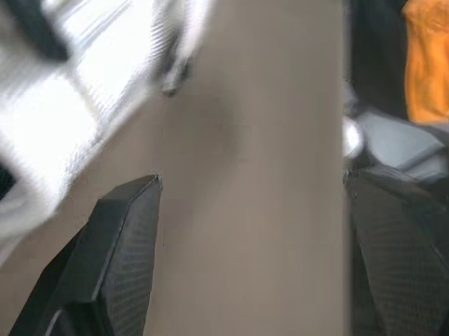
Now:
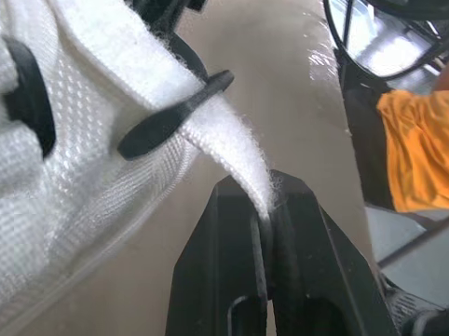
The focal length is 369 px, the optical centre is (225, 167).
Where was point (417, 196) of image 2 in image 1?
[433, 106]
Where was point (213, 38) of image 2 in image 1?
out of view
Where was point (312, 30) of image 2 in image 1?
out of view
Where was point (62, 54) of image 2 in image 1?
out of view
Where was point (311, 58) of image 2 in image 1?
out of view
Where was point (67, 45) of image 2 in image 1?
out of view
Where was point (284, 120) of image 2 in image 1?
out of view
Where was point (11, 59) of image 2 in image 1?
out of view
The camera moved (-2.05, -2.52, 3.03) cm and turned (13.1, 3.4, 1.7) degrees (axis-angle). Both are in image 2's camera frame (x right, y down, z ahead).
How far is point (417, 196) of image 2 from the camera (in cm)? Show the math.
Same point in image 1: (433, 106)
Lens distortion: small
Corrected for the turn = (433, 106) rotated by (-13.1, -3.4, -1.7) degrees = (402, 186)
Shift in x = 402 - 417 = -15 px
Pixels from centre = 402 - 225 = 177 px
Depth = (focal length · move right - pixels from centre · move ahead) / shift = (369 · (-2.05) - 177 · 3.03) / (-15) = (-756.45 - 536.31) / (-15) = -1292.76 / (-15) = 86.2 cm
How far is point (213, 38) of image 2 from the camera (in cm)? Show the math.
Same point in image 1: out of view, so can't triangulate
Depth by eye ≈ 20.7 cm
